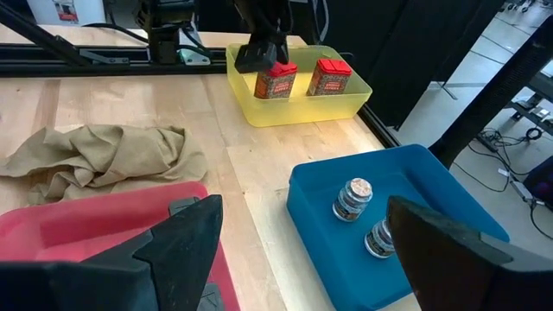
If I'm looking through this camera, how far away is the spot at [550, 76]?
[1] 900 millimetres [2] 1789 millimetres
2
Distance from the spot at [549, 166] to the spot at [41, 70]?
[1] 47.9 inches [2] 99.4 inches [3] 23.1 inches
2
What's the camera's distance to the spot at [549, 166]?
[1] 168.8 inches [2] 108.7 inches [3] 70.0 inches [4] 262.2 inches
3
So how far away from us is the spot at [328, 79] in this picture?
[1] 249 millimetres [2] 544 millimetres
2
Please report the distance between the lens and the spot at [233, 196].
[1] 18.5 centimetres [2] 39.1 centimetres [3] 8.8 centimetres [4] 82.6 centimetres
2
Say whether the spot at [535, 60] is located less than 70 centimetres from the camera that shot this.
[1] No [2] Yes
1
